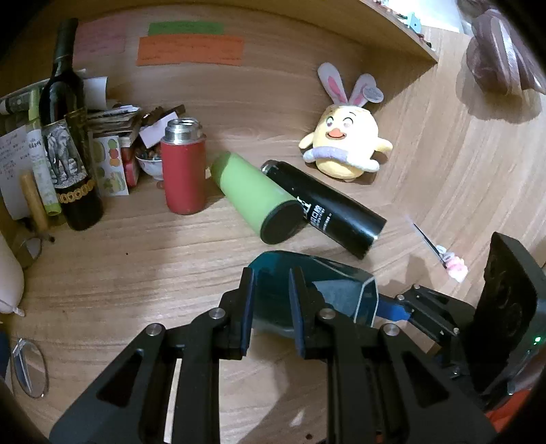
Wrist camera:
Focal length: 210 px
I'm trying to figure out how much farther back pixel [367, 148] is than pixel [334, 283]. Any idea?

27 cm

is pixel [194, 83] behind pixel [125, 171] depth-wise
Reply YES or NO.

YES

Distance between pixel [125, 171] and pixel [268, 261] please

28 cm

How far are pixel [334, 283] and pixel [111, 285] from each other?

22 cm

How far back from the lens is pixel [268, 261]?

15 cm

what is distance of pixel [111, 285] to the camera

17 cm

how far away is pixel [367, 148] from pixel [194, 83]

37 cm

